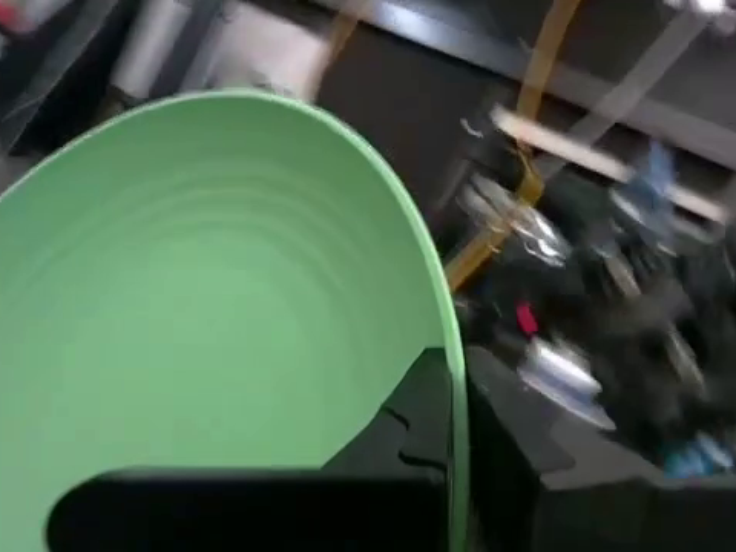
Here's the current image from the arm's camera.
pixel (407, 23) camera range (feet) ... 12
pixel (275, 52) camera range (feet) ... 13
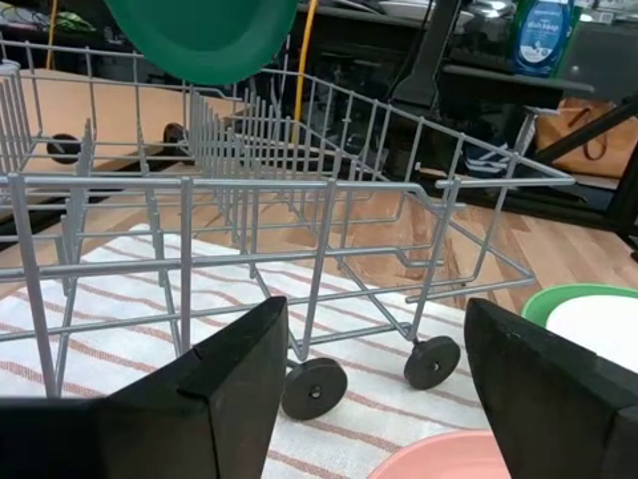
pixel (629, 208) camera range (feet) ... 2
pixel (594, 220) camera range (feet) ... 2
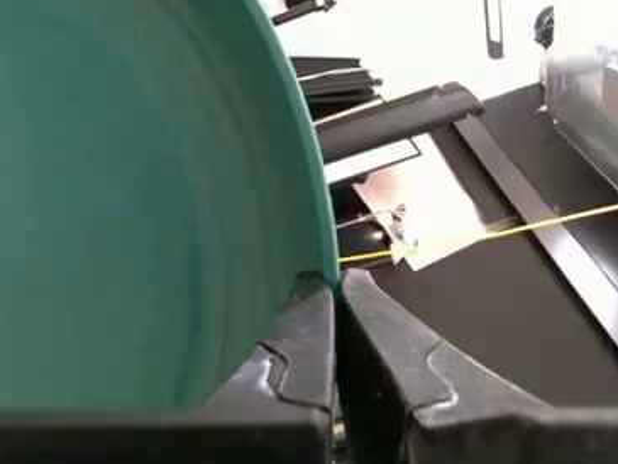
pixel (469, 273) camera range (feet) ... 11
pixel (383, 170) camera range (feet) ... 13
